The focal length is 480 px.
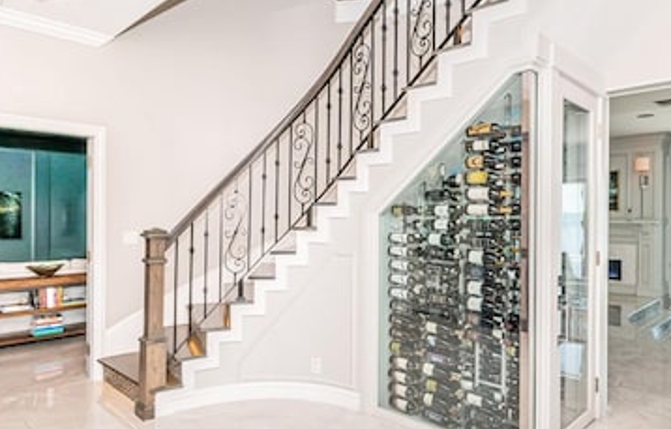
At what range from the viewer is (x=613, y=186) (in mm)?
7867

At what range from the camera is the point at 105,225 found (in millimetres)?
4353

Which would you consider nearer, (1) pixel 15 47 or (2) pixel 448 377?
(2) pixel 448 377

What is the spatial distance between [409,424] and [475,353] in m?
0.68

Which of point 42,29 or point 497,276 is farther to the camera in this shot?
point 42,29

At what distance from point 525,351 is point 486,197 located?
891mm

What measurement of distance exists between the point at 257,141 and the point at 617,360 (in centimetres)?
423

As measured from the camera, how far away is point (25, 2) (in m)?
3.64

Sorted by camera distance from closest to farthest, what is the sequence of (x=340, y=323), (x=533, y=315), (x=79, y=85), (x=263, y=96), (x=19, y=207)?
1. (x=533, y=315)
2. (x=340, y=323)
3. (x=79, y=85)
4. (x=263, y=96)
5. (x=19, y=207)

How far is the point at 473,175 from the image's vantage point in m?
2.85

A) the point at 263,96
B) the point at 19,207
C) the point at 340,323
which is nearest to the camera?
the point at 340,323

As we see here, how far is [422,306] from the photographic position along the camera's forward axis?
3.11m

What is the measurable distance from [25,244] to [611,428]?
810 cm

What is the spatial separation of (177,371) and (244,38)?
3310mm

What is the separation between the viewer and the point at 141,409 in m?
3.35

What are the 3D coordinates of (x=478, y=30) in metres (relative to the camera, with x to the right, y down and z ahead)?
(0.82, -1.04, 2.72)

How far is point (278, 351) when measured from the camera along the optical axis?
368cm

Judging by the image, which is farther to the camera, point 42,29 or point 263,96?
point 263,96

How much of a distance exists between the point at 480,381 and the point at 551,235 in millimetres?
967

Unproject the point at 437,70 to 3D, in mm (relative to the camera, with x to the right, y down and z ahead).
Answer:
(651, -895, 3000)

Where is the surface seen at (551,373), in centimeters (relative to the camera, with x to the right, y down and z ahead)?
(121, 88, 256)

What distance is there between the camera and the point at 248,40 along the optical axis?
16.7ft

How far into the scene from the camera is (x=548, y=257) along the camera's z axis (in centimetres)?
255
